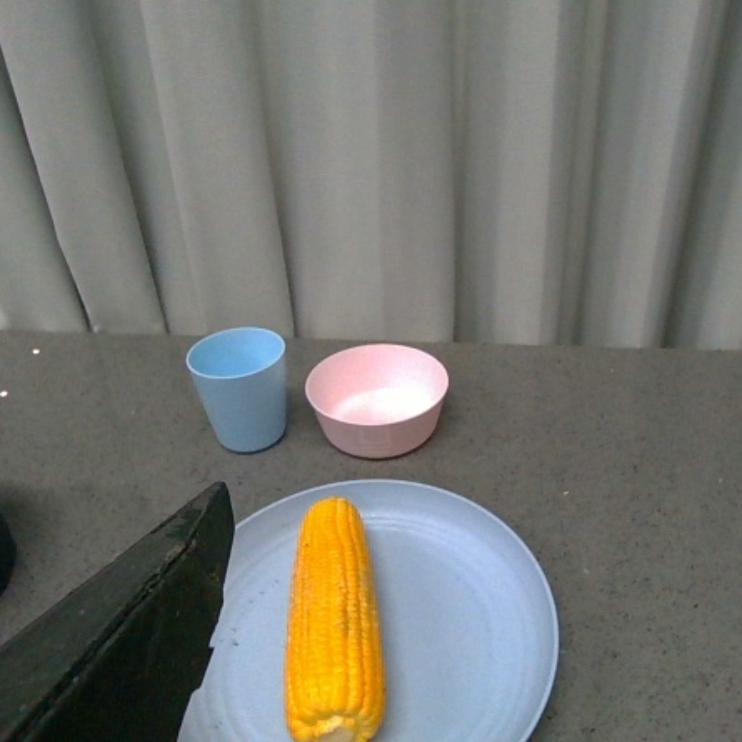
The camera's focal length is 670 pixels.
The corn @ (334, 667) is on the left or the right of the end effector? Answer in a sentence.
The lateral correction needed for the corn @ (334, 667) is to the left.
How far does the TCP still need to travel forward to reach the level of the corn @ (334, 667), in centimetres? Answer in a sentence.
Looking down the gripper's axis, the fingertips are behind the corn @ (334, 667) by 12.9 centimetres.
